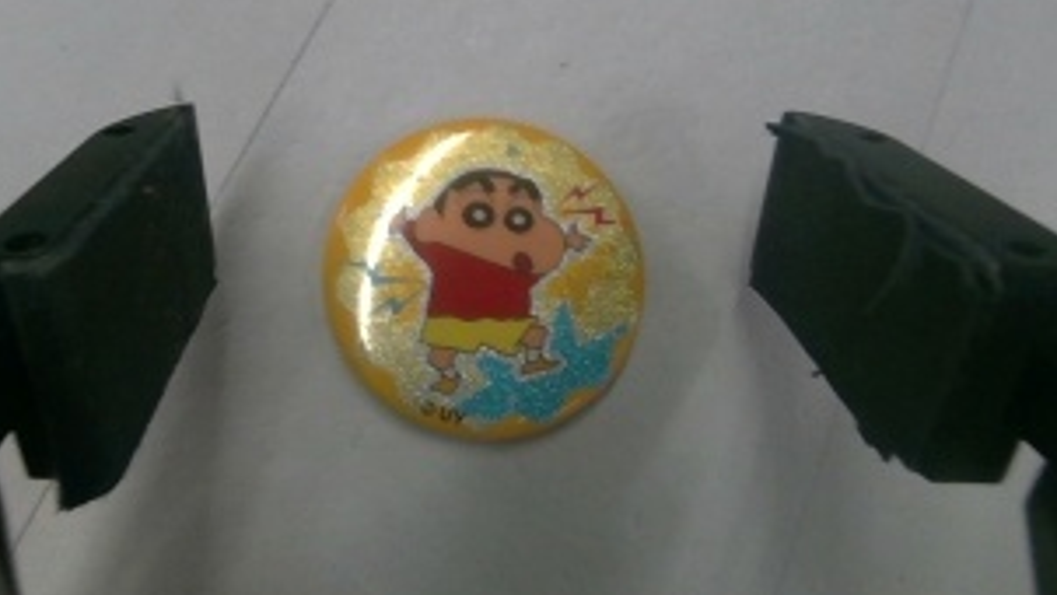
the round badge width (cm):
4.3
